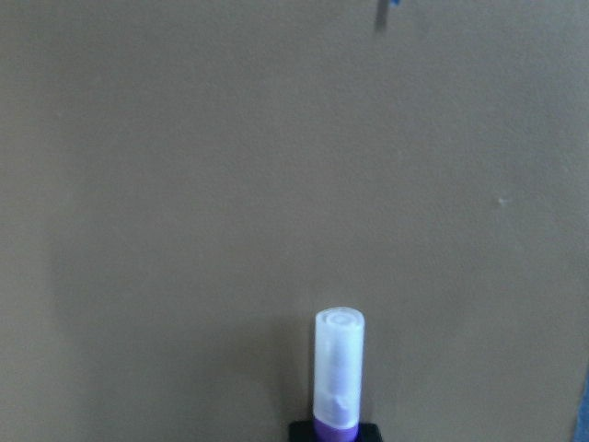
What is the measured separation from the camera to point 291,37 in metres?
0.13

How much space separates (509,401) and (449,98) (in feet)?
0.37

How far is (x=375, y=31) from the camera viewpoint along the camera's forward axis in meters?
0.13

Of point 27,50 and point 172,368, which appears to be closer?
point 27,50

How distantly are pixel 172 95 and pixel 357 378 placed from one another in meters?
0.11

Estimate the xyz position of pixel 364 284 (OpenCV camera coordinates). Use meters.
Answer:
(0.024, 0.022, 0.145)

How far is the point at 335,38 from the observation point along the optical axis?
0.417 feet

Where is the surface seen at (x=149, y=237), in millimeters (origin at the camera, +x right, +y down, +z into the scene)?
(-48, 6, 140)

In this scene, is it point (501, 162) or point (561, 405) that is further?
point (561, 405)

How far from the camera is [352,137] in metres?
0.13

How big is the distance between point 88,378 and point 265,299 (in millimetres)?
70

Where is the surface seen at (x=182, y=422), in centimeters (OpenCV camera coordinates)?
(-4.1, 7.4, 15.6)

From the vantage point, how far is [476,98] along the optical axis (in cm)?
13.2

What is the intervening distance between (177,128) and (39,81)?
4.3 cm

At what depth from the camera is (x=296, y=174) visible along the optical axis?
0.14 meters

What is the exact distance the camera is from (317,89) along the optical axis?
130mm

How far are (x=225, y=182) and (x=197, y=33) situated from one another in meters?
0.04

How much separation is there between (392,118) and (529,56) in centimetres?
4.5

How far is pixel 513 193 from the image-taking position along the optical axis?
139mm

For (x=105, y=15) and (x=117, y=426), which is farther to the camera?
(x=117, y=426)

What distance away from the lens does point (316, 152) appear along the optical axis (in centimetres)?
13.5
